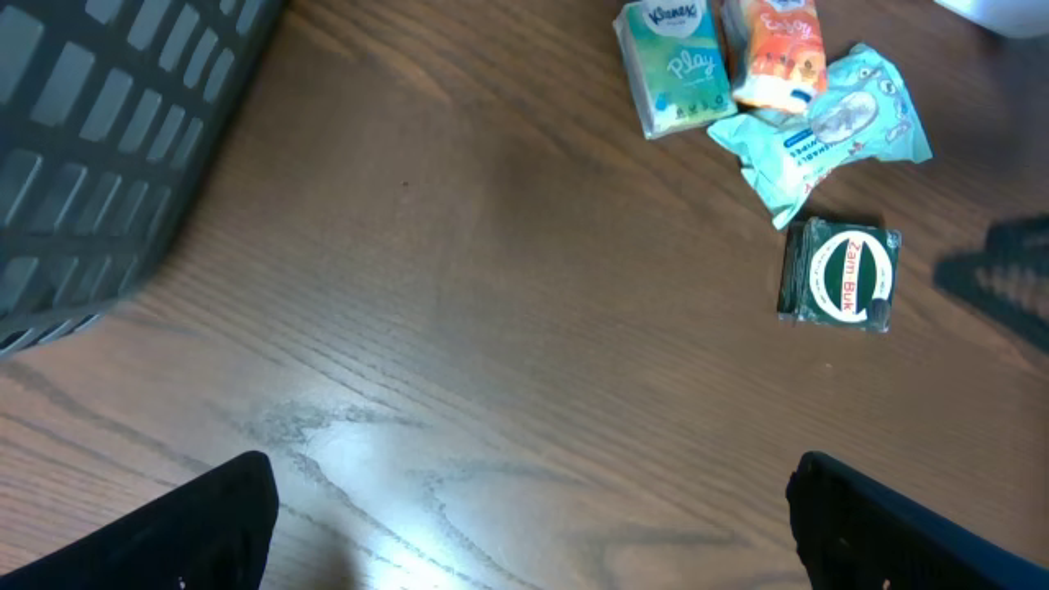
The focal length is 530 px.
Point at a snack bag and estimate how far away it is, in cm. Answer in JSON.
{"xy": [774, 33], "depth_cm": 29.3}
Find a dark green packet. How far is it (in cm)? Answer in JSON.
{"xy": [843, 254], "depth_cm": 32.3}
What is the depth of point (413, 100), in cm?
31.4
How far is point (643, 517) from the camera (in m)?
0.34
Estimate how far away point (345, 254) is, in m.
0.31
